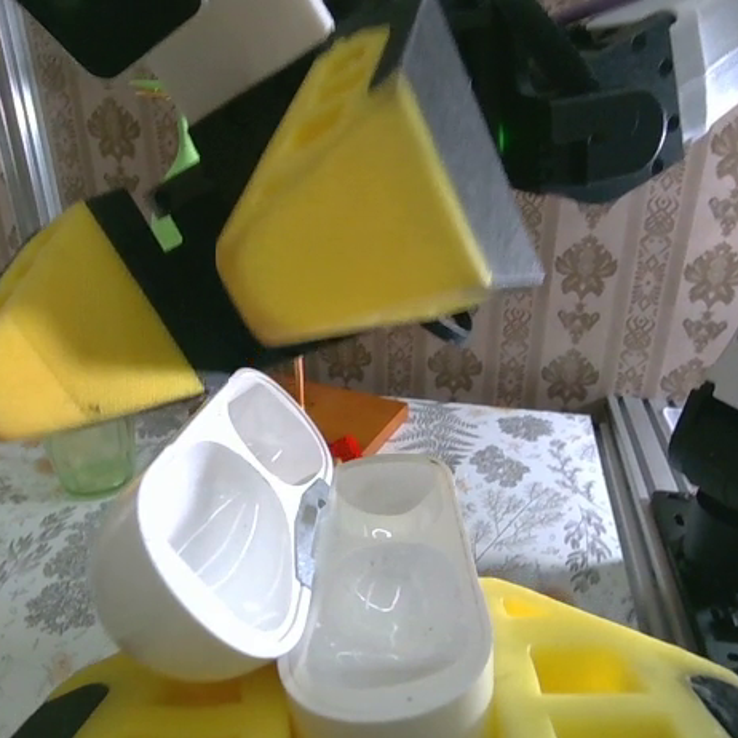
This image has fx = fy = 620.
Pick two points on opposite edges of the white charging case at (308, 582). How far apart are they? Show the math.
Physical size ≈ 3.8 cm
Edge pixels: (125, 491), (493, 675)
Apparent size = sqrt((493 - 125)^2 + (675 - 491)^2) = 411 px
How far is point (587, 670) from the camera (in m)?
0.068
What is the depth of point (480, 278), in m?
0.092
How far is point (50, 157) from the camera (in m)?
0.764
